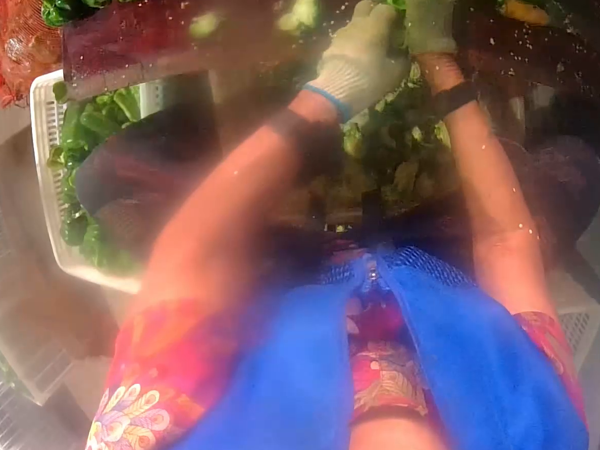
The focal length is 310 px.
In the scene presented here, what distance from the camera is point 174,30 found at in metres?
0.351

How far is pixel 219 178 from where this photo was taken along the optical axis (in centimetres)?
27.3

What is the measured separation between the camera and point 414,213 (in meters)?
0.527

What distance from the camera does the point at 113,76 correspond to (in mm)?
380

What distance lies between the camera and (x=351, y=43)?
0.286 meters

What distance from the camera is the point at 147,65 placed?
1.223ft

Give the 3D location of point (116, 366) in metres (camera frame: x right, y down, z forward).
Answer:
(-0.126, 0.103, 0.179)

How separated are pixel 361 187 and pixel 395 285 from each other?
0.320m

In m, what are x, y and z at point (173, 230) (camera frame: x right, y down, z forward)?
(-0.112, 0.004, 0.262)

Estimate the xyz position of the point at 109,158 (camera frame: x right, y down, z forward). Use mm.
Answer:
(-223, -83, 320)

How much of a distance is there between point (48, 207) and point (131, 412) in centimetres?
69.6

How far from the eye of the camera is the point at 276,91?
0.383 meters

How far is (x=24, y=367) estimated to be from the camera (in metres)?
0.745

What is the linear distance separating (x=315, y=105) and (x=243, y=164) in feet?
0.295

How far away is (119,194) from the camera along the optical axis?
0.325 metres
